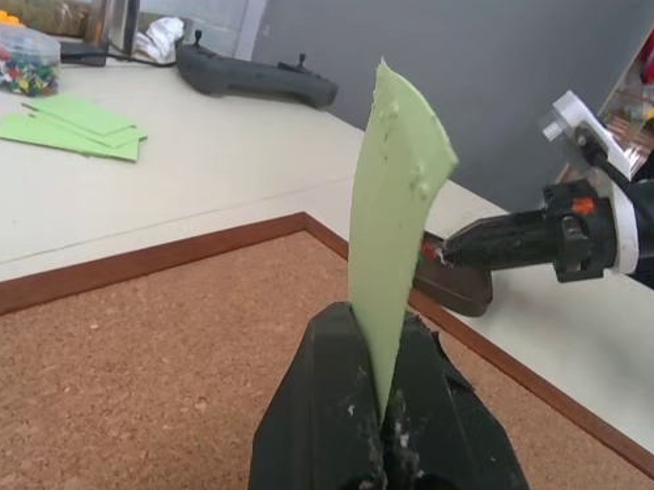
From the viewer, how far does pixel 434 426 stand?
6.0cm

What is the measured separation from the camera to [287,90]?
0.695 m

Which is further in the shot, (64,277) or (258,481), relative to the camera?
(64,277)

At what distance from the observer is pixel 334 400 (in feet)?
0.204

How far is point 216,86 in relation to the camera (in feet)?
2.004

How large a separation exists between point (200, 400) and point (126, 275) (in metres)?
0.080

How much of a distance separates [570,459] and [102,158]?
34.0 centimetres

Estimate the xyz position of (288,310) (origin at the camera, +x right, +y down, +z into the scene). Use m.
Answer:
(-0.020, 0.034, 0.262)

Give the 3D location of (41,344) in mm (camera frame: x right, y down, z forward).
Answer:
(-110, 38, 193)

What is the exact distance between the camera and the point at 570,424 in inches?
10.61

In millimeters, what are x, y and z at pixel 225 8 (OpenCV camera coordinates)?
(-147, -344, 759)

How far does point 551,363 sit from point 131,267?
0.257 m

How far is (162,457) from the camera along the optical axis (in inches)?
6.67

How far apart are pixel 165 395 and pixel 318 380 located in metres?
0.146

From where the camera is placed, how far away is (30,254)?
24.4 centimetres

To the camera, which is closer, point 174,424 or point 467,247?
point 174,424

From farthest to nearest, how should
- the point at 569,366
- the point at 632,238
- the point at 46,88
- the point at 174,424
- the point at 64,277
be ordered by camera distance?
the point at 46,88 > the point at 569,366 > the point at 632,238 > the point at 64,277 > the point at 174,424

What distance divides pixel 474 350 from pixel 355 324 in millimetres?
244

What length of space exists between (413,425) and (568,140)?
1.013ft

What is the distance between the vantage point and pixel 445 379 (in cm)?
6.8

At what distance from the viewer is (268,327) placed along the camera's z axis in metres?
0.246

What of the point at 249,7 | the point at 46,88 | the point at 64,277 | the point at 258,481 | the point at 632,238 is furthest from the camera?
the point at 249,7

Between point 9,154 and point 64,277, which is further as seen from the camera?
point 9,154
